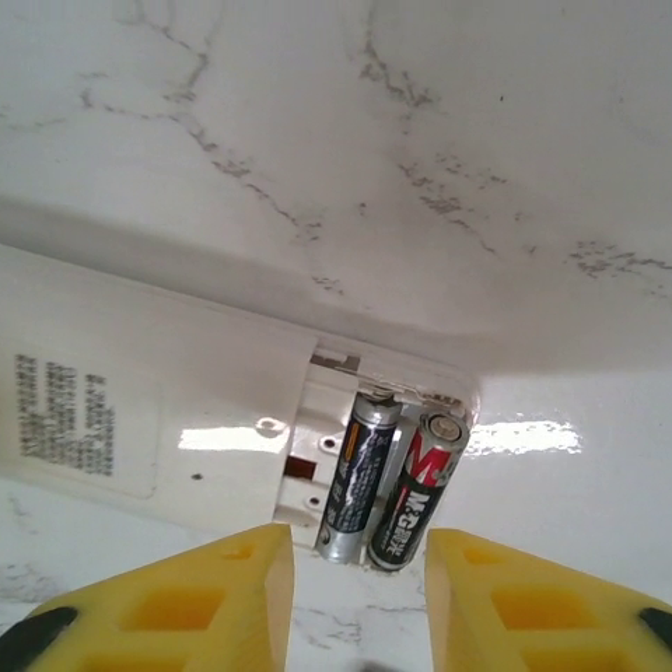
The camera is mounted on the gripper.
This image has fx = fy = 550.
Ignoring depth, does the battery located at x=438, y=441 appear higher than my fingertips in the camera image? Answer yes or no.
yes
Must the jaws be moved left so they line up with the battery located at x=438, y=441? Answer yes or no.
no
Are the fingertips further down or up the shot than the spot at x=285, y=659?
up
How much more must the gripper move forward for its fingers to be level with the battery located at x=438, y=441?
0.019 metres
